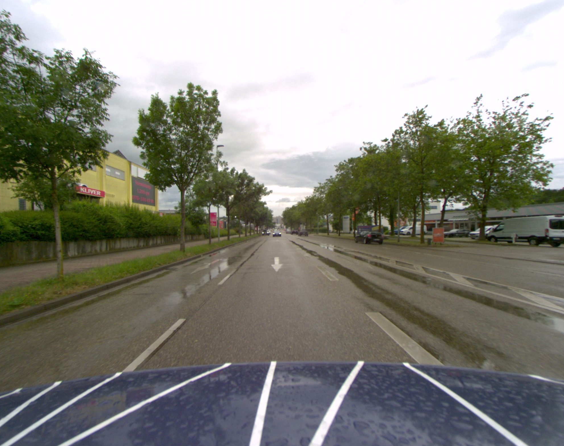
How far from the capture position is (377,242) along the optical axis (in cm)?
2557

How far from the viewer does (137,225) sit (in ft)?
65.3

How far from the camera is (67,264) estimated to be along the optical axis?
38.9ft

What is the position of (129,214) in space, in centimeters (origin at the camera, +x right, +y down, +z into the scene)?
(-1242, -63, 2052)

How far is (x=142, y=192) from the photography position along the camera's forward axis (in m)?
40.9

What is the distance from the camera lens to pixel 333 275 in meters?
9.01

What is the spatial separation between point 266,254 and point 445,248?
44.7ft

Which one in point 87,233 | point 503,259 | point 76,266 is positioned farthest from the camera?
point 87,233

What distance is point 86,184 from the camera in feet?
95.3

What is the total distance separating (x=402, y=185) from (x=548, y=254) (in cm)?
959

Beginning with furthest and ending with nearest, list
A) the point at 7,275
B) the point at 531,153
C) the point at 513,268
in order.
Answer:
the point at 531,153, the point at 513,268, the point at 7,275

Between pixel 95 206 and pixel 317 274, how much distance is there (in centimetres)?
1571

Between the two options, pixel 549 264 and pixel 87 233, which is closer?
pixel 549 264

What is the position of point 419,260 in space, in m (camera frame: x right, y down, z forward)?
(6.75, 1.88, 12.94)

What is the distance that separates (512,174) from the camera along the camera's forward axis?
2263 cm

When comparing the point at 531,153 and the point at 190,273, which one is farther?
the point at 531,153

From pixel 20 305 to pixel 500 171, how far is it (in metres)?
30.0

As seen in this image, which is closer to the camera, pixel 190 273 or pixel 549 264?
pixel 190 273

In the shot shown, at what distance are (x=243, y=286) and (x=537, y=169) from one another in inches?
1011

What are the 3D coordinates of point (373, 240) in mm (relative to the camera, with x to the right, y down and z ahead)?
(8656, 1746, 24929)

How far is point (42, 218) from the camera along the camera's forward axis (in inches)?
489

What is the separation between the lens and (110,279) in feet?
26.5

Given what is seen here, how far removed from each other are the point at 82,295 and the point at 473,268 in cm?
1340
